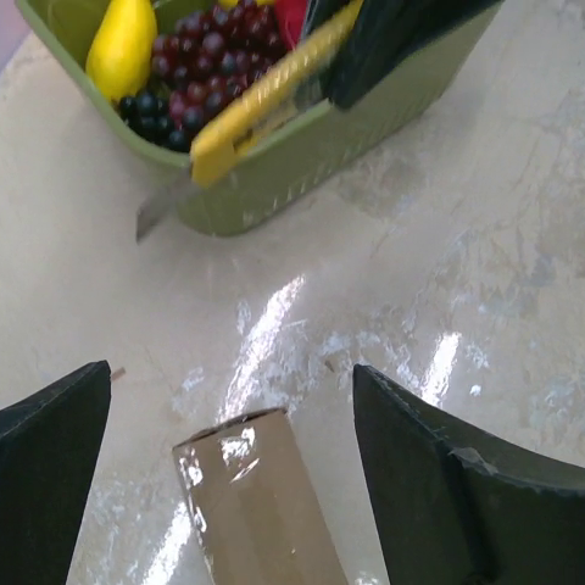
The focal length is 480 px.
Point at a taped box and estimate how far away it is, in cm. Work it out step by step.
Location: (254, 508)
Edge pixels: (198, 534), (314, 492)
Span in pixels = √((314 - 198)² + (534 - 492)²) = 123 px
Real span ≈ 5.8 cm
Depth = focal length · real span / span in pixels = 480 · 5.8 / 123 = 22.6 cm
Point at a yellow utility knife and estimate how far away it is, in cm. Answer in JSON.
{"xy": [265, 106], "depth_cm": 16.0}
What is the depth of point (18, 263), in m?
0.469
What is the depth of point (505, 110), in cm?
51.3
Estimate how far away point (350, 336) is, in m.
0.441
